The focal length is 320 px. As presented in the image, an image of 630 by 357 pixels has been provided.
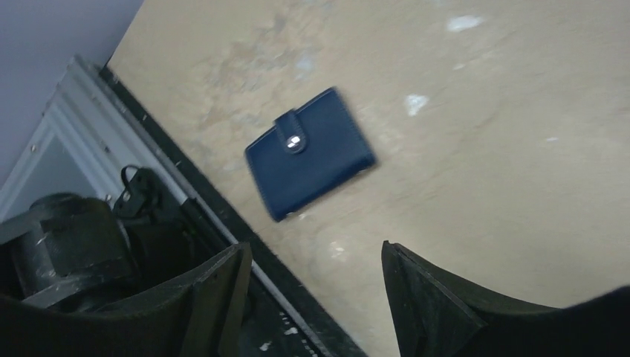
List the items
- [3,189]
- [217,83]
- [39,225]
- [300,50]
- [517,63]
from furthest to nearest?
[3,189]
[217,83]
[300,50]
[517,63]
[39,225]

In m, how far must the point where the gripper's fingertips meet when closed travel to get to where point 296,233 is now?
0.147

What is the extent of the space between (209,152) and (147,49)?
6.42 inches

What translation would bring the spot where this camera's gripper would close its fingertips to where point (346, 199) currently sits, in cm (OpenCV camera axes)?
(2.5, -2.1, 13.0)

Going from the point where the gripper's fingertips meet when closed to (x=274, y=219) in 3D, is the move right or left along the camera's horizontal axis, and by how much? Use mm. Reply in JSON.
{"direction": "left", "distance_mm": 38}

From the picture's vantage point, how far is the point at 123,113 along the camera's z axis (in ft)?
1.264

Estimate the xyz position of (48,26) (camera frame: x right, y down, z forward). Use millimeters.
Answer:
(-315, -180, 370)

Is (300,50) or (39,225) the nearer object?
(39,225)

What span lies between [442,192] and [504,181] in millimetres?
43

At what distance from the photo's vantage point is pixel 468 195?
241 mm

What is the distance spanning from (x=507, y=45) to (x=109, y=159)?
0.427 m

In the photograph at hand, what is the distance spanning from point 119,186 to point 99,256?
0.190 metres

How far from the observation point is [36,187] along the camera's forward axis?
43.1 centimetres

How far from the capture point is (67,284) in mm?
196

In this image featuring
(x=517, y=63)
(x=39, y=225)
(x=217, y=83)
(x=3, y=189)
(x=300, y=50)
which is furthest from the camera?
(x=3, y=189)

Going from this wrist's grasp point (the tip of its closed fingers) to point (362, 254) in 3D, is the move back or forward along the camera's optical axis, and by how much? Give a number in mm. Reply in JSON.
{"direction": "forward", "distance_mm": 122}

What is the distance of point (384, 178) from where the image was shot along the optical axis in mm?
265

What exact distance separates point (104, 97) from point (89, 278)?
0.938 feet

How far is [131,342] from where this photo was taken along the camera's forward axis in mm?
63

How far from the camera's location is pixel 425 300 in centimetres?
10.7

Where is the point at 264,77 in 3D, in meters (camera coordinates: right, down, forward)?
(-0.055, -0.102, 0.315)

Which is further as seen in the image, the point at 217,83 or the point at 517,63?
the point at 217,83

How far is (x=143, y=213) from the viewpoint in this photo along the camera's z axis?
348 mm

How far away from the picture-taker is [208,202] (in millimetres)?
332

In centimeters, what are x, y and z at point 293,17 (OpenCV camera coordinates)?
(-2.6, -15.7, 30.7)

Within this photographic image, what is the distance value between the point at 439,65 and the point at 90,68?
0.430 meters

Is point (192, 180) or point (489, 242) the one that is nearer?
point (489, 242)
